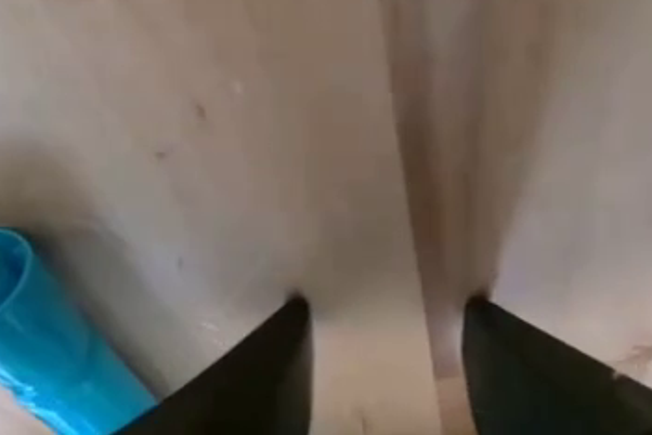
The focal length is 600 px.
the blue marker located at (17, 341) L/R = left
